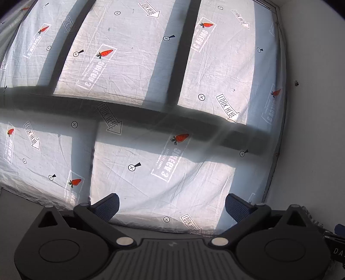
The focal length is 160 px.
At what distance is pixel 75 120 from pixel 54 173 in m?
0.27

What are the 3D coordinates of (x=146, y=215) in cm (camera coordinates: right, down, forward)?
(-11.7, 27.6, 71.6)

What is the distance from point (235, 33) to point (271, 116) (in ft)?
1.56

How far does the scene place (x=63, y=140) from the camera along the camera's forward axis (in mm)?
564

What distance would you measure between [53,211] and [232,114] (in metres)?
0.70

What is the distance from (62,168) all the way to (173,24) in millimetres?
822

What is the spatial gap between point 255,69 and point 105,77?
703mm

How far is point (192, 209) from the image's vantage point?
2.410 ft

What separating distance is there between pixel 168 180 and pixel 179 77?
0.43 m

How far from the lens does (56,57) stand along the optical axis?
1.614ft

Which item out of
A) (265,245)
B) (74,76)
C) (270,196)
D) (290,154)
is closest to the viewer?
(265,245)

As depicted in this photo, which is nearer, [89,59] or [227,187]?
[89,59]

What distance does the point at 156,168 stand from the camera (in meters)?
0.64

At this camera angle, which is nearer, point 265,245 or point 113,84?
point 265,245

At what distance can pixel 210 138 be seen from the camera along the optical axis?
25.70 inches

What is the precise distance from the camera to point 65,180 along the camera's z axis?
60.6 centimetres

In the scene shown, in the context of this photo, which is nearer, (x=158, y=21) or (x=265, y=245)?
(x=265, y=245)

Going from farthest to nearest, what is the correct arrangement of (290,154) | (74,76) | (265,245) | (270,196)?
1. (270,196)
2. (290,154)
3. (74,76)
4. (265,245)

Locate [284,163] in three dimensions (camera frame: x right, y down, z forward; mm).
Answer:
(569, 38, 671)

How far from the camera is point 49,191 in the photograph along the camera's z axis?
61.5 cm

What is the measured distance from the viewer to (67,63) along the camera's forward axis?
20.23 inches

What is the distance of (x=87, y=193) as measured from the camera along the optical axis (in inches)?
24.51

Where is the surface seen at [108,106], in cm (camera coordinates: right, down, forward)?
(-24.8, -19.2, 57.4)
